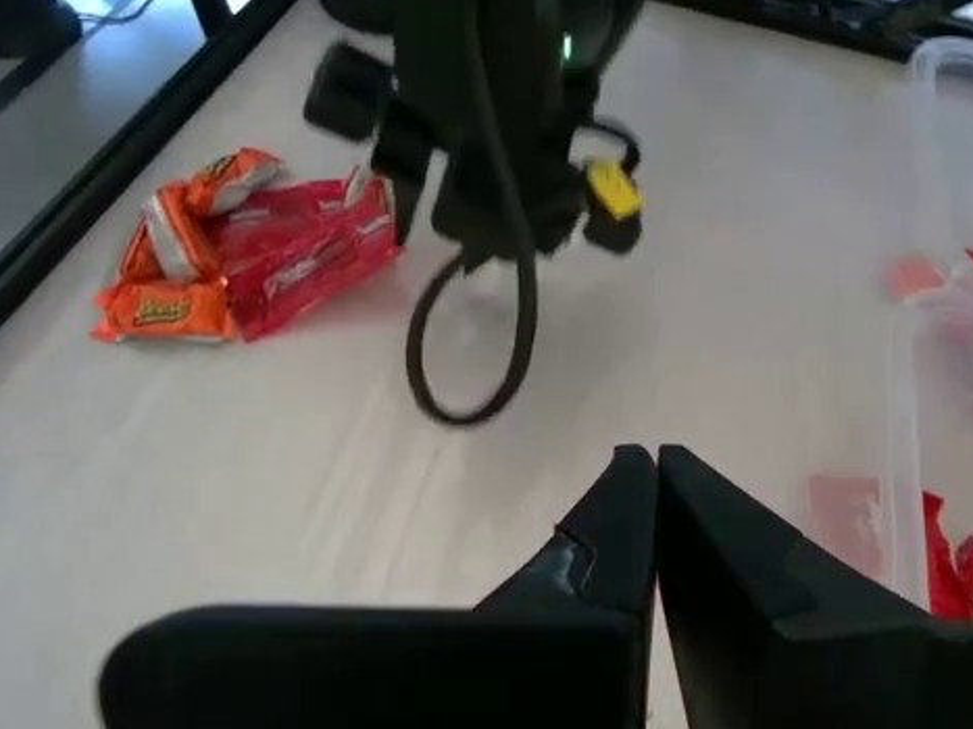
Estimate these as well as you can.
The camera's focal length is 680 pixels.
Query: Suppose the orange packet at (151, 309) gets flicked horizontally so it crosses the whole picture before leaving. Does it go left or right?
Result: Right
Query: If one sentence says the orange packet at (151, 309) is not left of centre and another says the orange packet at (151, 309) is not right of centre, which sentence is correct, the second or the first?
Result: The second
